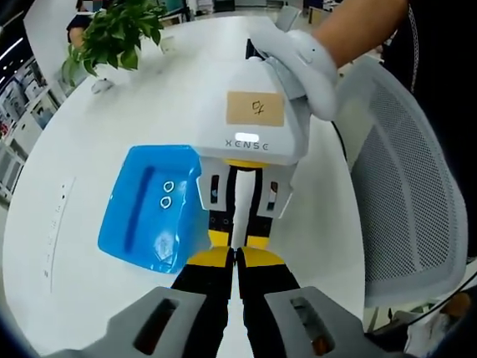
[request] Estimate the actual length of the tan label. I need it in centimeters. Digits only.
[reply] 2.5
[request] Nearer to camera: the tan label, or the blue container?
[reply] tan label
